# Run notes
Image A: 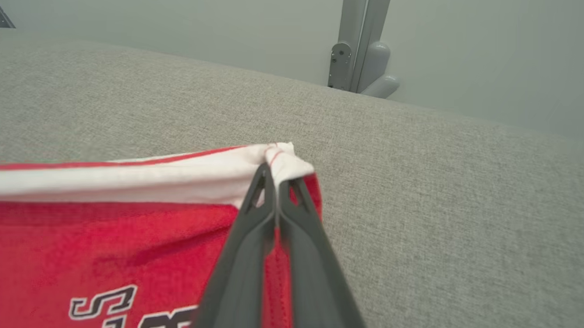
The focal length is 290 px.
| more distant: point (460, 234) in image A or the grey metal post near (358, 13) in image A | The grey metal post near (358, 13) in image A |
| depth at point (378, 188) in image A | 17 cm |
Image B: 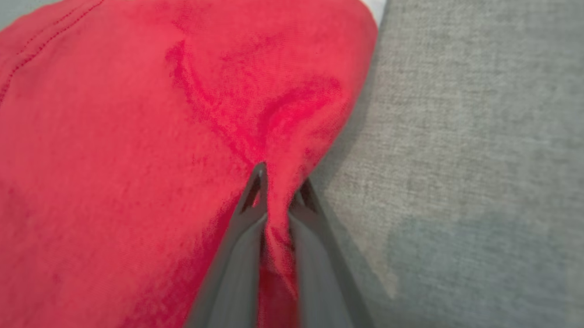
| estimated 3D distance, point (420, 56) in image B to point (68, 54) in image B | 19 cm |
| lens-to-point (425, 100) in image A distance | 49 cm |
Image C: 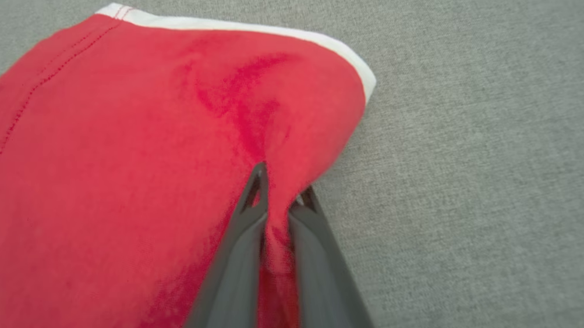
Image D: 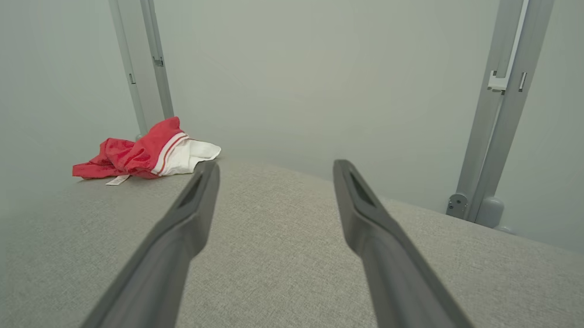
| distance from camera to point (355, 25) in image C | 16 cm |
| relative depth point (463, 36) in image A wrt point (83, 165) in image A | 26 cm |
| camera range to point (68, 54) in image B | 15 cm |
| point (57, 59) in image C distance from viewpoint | 16 cm |
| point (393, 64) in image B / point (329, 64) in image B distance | 2 cm |
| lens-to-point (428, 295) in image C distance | 12 cm |
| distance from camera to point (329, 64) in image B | 9 cm |
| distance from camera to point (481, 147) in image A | 19 cm |
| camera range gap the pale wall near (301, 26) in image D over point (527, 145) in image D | 12 cm |
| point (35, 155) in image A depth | 17 cm |
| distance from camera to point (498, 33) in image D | 49 cm |
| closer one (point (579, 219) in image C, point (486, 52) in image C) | Point (579, 219) in image C |
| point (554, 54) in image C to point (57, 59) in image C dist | 28 cm |
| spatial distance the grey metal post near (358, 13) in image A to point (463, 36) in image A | 14 cm |
